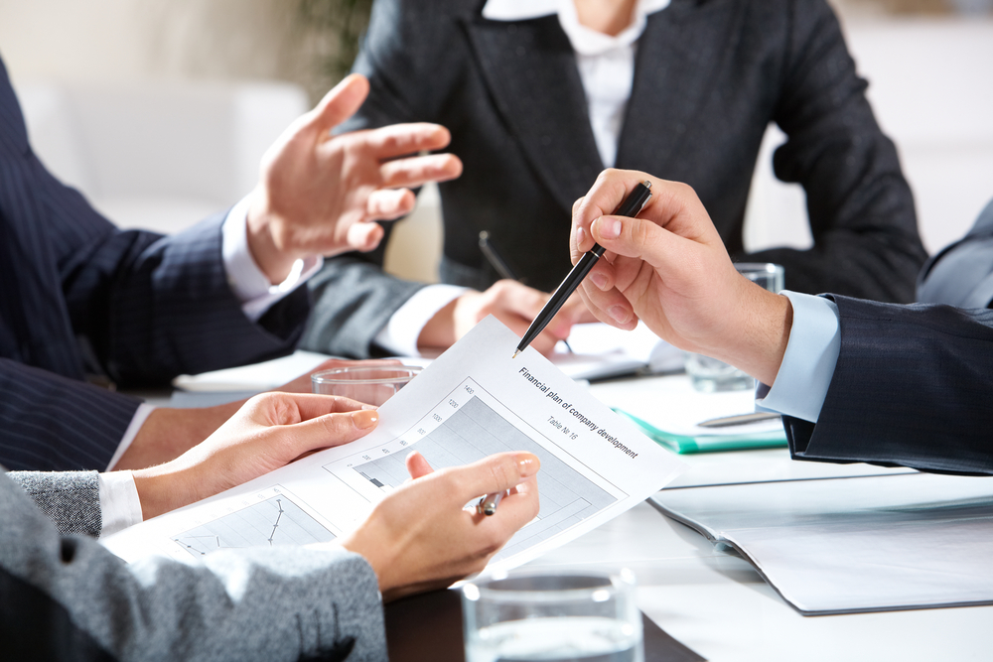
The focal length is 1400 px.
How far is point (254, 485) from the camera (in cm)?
77.4
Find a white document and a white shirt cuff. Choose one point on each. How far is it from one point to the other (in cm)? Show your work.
White document: at (447, 437), depth ~ 79.6 cm
White shirt cuff: at (805, 359), depth ~ 83.8 cm
Gap across the image ~ 21.8 cm
Depth gap = 83.8 - 79.6 = 4.2 cm
Straight-line distance = sqrt(gap across the image**2 + depth gap**2) = sqrt(21.8**2 + 4.2**2) = 22.2 cm
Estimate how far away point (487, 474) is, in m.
0.709
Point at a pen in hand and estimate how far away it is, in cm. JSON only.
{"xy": [583, 268], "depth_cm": 83.7}
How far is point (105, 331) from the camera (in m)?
1.236
